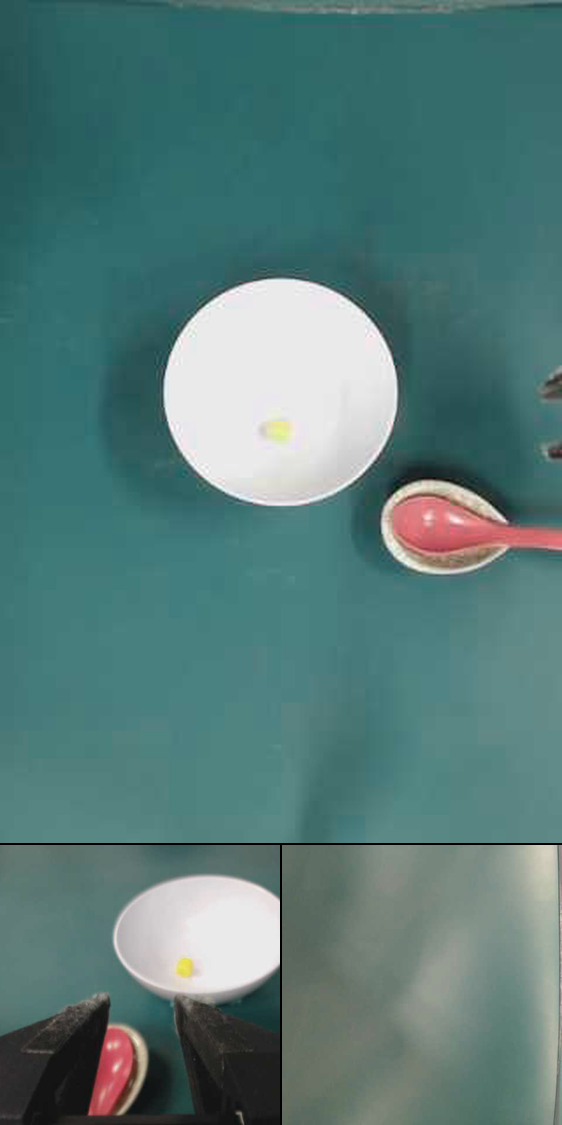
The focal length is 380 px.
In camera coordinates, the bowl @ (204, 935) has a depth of thirty-nine centimetres.
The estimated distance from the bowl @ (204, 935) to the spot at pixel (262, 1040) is thirty-one centimetres.
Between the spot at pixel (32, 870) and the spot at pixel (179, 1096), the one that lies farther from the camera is the spot at pixel (32, 870).
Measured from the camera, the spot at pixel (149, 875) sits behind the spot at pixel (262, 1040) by forty-three centimetres.
